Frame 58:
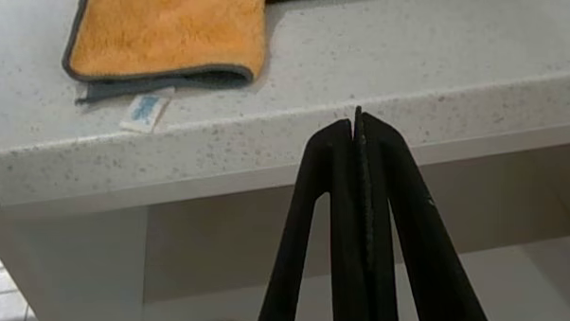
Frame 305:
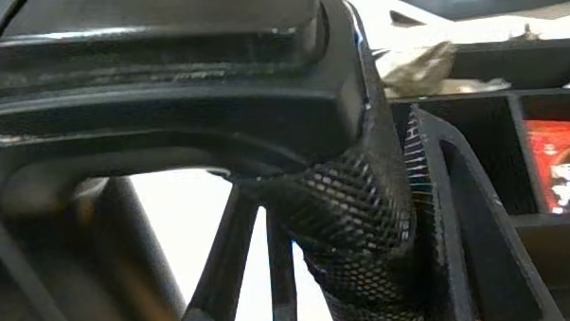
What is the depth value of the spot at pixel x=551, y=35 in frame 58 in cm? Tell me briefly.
39.2 cm.
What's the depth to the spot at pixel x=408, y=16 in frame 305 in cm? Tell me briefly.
56.5 cm, roughly.
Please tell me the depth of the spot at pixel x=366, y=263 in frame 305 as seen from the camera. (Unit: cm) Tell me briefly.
9.6 cm from the camera.
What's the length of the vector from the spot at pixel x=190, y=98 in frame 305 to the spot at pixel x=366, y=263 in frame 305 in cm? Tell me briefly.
Around 3.9 cm, point to point.
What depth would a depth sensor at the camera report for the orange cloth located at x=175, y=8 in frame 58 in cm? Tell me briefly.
41.2 cm or so.
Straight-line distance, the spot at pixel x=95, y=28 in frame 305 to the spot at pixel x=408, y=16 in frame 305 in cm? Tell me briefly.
Roughly 51.9 cm.
